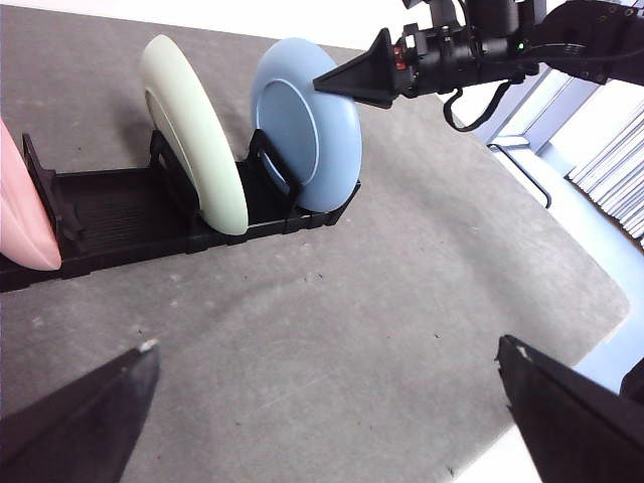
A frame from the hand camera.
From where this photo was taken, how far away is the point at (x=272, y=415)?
414mm
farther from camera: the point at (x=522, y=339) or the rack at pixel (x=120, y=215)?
the point at (x=522, y=339)
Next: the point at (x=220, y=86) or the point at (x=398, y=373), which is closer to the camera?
the point at (x=398, y=373)
